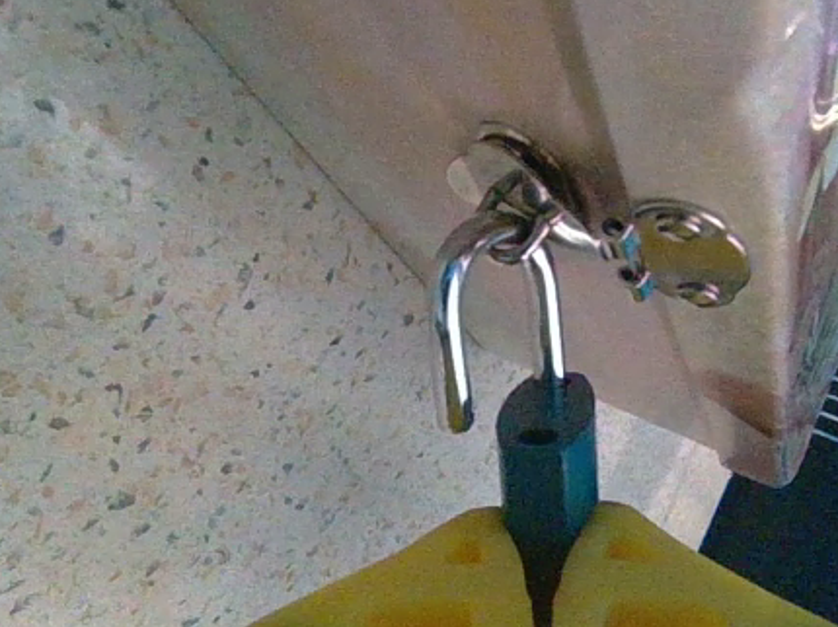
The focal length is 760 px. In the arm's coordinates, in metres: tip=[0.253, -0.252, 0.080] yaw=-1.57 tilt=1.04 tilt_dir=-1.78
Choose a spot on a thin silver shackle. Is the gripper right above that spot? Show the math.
Thin silver shackle: at (455, 330)
Where the gripper would land: (174, 355)
Error right in the picture ≈ 0.006 m
Error up in the picture ≈ 0.026 m
Picture right, in the arm's axes = (cos(yaw), sin(yaw)) = (cos(-1.57), sin(-1.57)) = (0.001, -1.000)
Picture up, in the arm's axes = (-sin(yaw), cos(yaw)) = (1.000, 0.001)
Move = error right × picture right + error up × picture up = 0.006 × (0.001, -1.000) + 0.026 × (1.000, 0.001) = (0.026, -0.006) m
Goal = tip + move = (0.253, -0.252) + (0.026, -0.006) = (0.279, -0.258) m
Distance to move = √(0.026² + (-0.006)²) = 0.027 m
Lined up (within 0.02 m)? 0.027 ≥ 0.02, so no
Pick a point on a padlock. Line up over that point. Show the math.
Padlock: at (548, 456)
Where the gripper would land: (174, 355)
Error right in the picture ≈ 0.001 m
Error up in the picture ≈ 0.019 m (measured in the arm's xy plane; from this camera angle, the point appears below the landing spot)
Picture right, in the arm's axes = (cos(yaw), sin(yaw)) = (cos(-1.57), sin(-1.57)) = (0.001, -1.000)
Picture up, in the arm's axes = (-sin(yaw), cos(yaw)) = (1.000, 0.001)
Move = error right × picture right + error up × picture up = 0.001 × (0.001, -1.000) + 0.019 × (1.000, 0.001) = (0.019, -0.001) m
Goal = tip + move = (0.253, -0.252) + (0.019, -0.001) = (0.272, -0.253) m
Distance to move = √(0.019² + (-0.001)²) = 0.019 m
Lined up to begin with (within 0.02 m)? 0.019 < 0.02, so yes
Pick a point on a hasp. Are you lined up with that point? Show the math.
Hasp: at (529, 193)
Where the gripper would land: (174, 355)
Error right in the picture ≈ 0.019 m
Error up in the picture ≈ 0.038 m
Picture right, in the arm's axes = (cos(yaw), sin(yaw)) = (cos(-1.57), sin(-1.57)) = (0.001, -1.000)
Picture up, in the arm's axes = (-sin(yaw), cos(yaw)) = (1.000, 0.001)
Move = error right × picture right + error up × picture up = 0.019 × (0.001, -1.000) + 0.038 × (1.000, 0.001) = (0.038, -0.019) m
Goal = tip + move = (0.253, -0.252) + (0.038, -0.019) = (0.291, -0.271) m
Distance to move = √(0.038² + (-0.019)²) = 0.042 m
Lined up (within 0.02 m)? 0.042 ≥ 0.02, so no
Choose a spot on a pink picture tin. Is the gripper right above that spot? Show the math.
Pink picture tin: at (688, 28)
Where the gripper would land: (174, 355)
Error right in the picture ≈ 0.012 m
Error up in the picture ≈ 0.063 m
Picture right, in the arm's axes = (cos(yaw), sin(yaw)) = (cos(-1.57), sin(-1.57)) = (0.001, -1.000)
Picture up, in the arm's axes = (-sin(yaw), cos(yaw)) = (1.000, 0.001)
Move = error right × picture right + error up × picture up = 0.012 × (0.001, -1.000) + 0.063 × (1.000, 0.001) = (0.063, -0.012) m
Goal = tip + move = (0.253, -0.252) + (0.063, -0.012) = (0.316, -0.264) m
Distance to move = √(0.063² + (-0.012)²) = 0.064 m
Lined up (within 0.02 m)? 0.064 ≥ 0.02, so no
